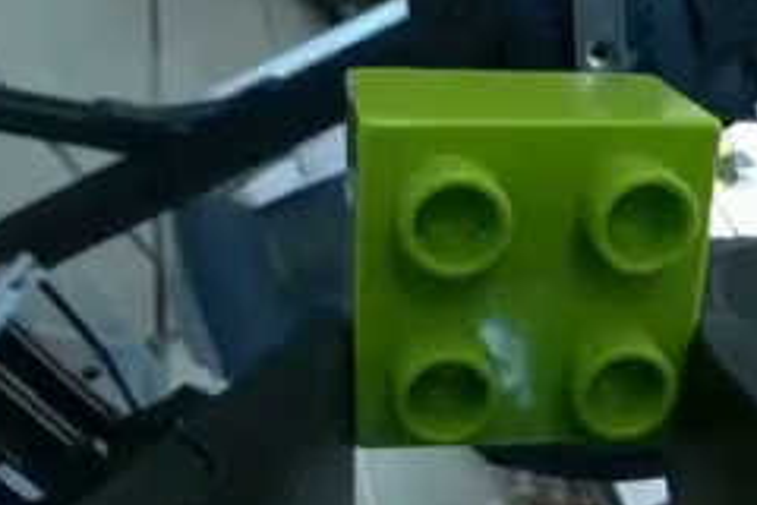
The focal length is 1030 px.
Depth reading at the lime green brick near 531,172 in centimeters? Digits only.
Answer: 8.9
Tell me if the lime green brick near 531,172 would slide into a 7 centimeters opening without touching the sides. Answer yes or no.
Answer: yes
